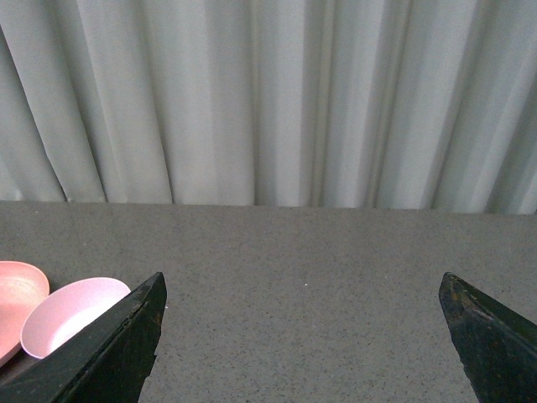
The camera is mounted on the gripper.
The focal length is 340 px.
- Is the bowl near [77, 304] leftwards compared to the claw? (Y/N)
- Y
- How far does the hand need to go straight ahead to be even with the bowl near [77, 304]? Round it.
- about 24 centimeters
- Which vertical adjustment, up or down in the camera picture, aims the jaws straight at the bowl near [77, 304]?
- down
